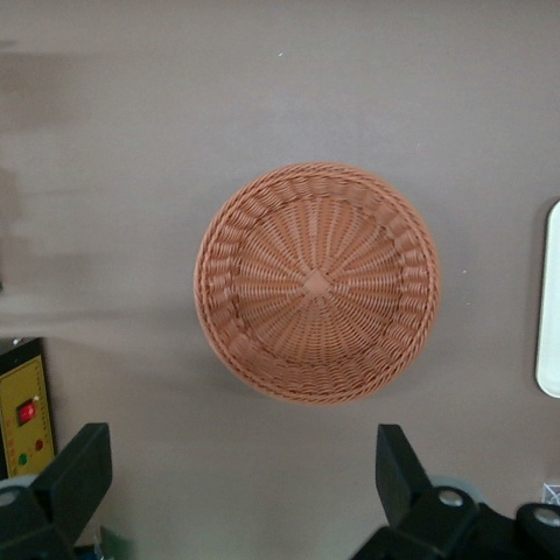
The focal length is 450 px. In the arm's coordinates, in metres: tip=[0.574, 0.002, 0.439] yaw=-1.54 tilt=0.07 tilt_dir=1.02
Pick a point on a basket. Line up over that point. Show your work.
Basket: at (316, 284)
Spot straight below the gripper: (290, 284)
Error right in the picture ≈ 0.035 m
Error up in the picture ≈ 0.001 m
Picture right, in the arm's axes = (cos(yaw), sin(yaw)) = (cos(-1.54), sin(-1.54)) = (0.031, -1.000)
Picture up, in the arm's axes = (-sin(yaw), cos(yaw)) = (1.000, 0.031)
Move = error right * picture right + error up * picture up = 0.035 * (0.031, -1.000) + 0.001 * (1.000, 0.031) = (0.002, -0.035) m
Target = tip + move = (0.574, 0.002) + (0.002, -0.035) = (0.576, -0.033) m
Distance to move = sqrt(0.002^2 + (-0.035)^2) = 0.035 m
Lined up to begin with (within 0.02 m)? 0.035 >= 0.02, so no
